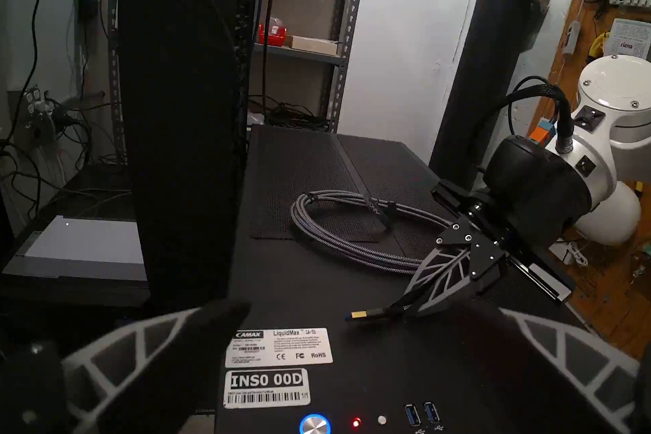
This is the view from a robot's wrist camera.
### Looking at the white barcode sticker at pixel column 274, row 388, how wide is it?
Around 2.3 centimeters

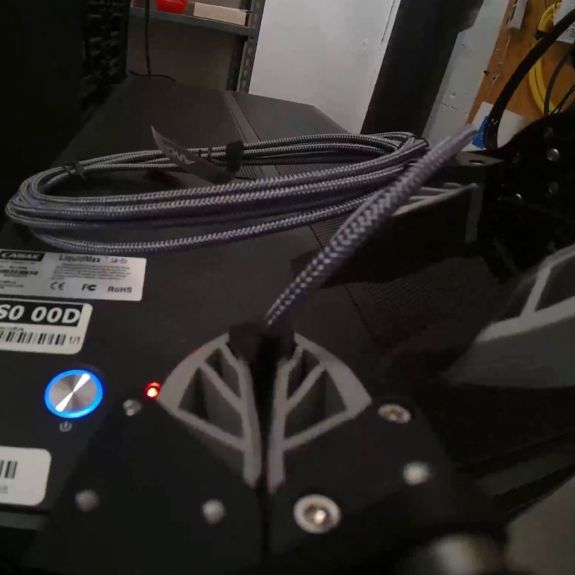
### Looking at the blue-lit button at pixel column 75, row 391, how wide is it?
Around 1.8 centimeters

